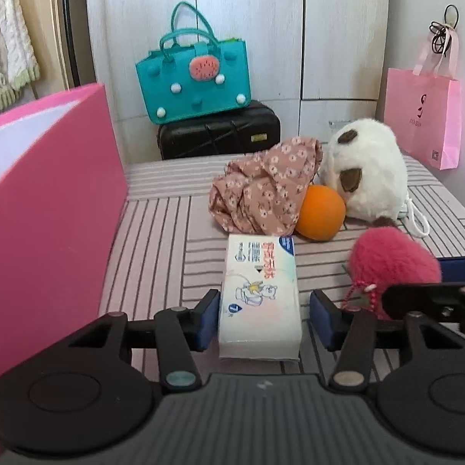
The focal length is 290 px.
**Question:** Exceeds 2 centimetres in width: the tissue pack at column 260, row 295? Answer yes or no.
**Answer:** Yes.

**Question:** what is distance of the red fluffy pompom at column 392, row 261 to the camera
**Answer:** 13.5 centimetres.

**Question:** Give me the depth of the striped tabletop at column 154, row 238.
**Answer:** 21.1 centimetres.

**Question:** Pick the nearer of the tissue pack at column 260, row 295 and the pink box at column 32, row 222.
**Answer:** The pink box.

